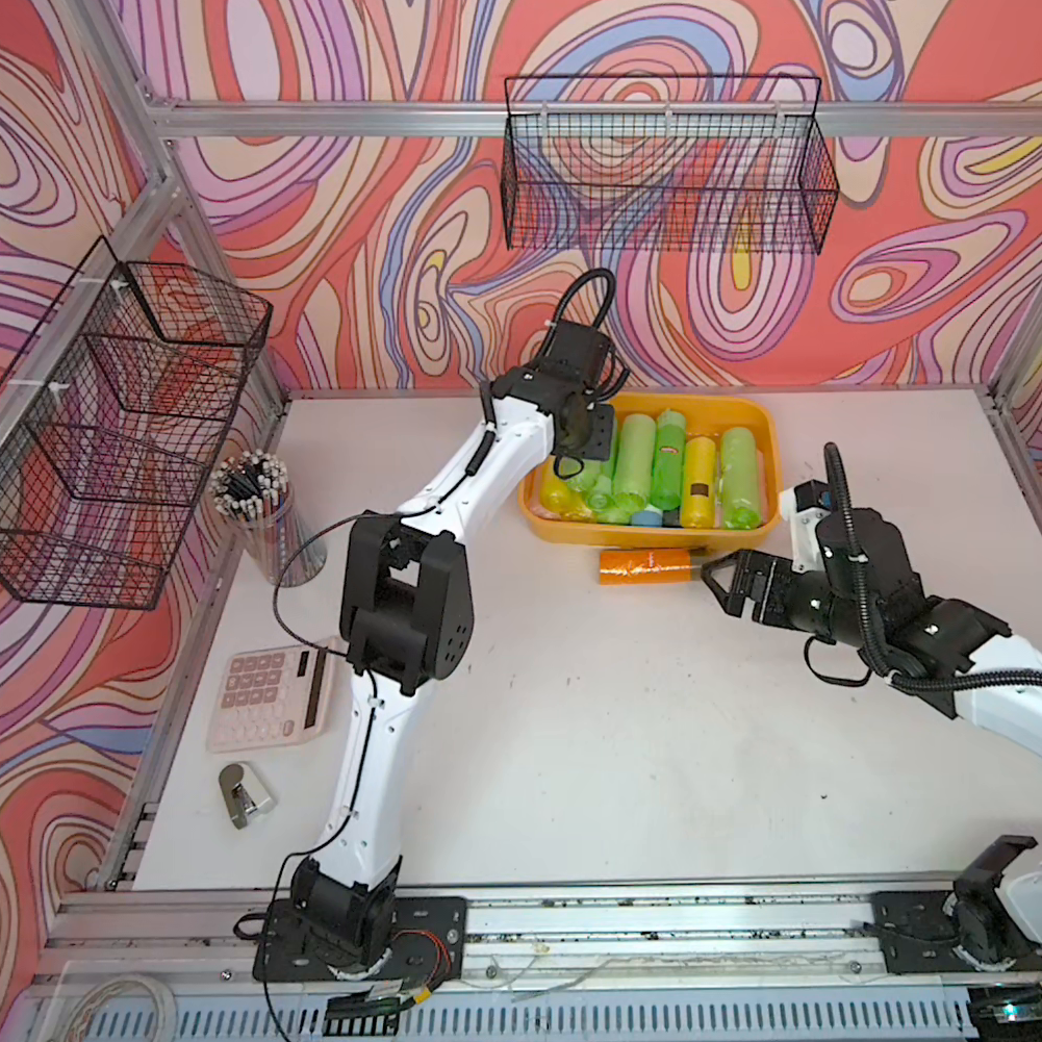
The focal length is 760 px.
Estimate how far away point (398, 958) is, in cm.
73.1
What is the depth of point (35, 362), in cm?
72.9
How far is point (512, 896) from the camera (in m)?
0.776
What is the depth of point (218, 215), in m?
1.006
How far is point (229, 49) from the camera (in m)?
0.862
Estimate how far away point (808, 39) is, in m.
0.875
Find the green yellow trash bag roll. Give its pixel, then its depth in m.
(699, 502), 0.990 m
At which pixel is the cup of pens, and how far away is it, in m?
(252, 487), 0.913 m
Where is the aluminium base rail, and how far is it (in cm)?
(584, 944), 75.1 cm
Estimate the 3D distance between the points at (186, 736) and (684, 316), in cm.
85.5
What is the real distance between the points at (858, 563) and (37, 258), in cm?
82.3
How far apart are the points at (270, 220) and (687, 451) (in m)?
0.640
